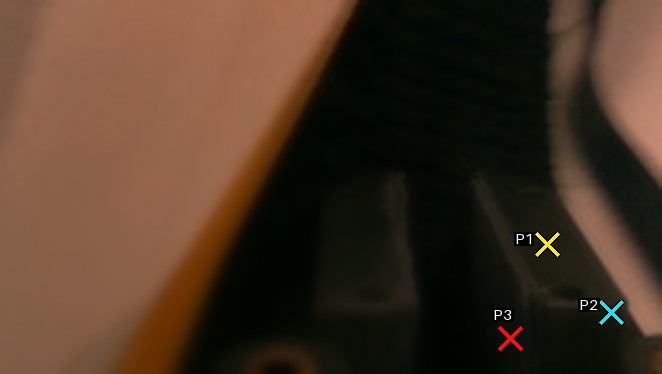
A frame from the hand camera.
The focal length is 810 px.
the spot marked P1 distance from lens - 9.1 centimetres
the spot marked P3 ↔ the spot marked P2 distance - 1.2 centimetres
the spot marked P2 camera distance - 7.8 centimetres
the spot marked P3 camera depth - 8.4 centimetres
